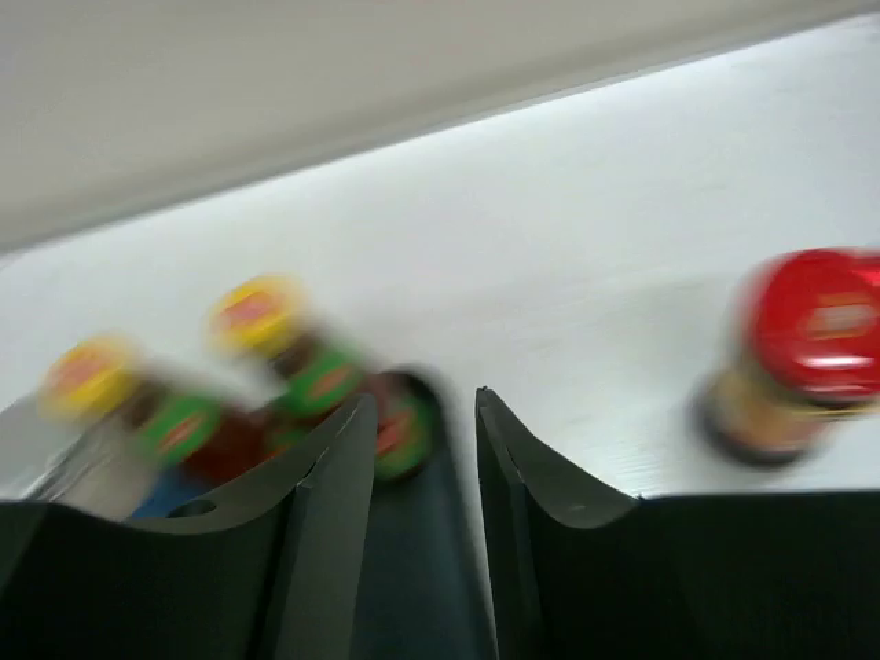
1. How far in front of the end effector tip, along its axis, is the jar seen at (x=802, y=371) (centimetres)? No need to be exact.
4 centimetres.
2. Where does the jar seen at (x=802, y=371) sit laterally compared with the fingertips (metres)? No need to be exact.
About 0.14 metres right.
